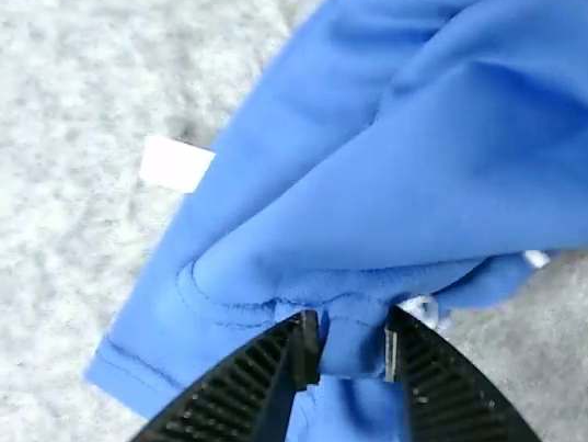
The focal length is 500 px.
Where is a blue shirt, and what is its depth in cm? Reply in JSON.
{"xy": [438, 129], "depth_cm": 13.1}
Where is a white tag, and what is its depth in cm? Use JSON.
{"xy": [175, 162], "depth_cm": 15.8}
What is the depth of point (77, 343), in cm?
17.3
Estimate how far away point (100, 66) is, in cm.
15.5
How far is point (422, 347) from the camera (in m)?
0.112
